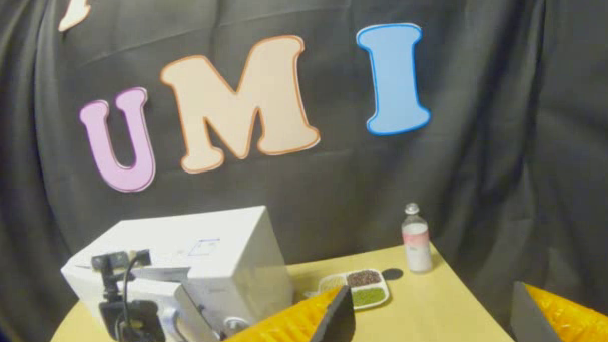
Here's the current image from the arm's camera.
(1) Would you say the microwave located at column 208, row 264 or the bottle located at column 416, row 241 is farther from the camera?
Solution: My answer is the bottle.
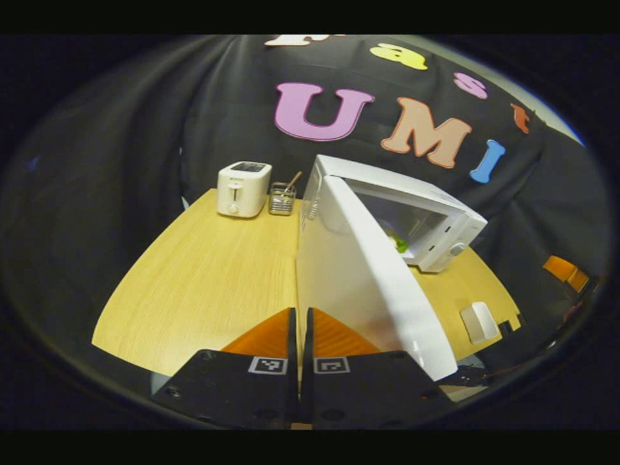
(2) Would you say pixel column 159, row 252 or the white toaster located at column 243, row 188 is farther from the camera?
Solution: My answer is the white toaster located at column 243, row 188.
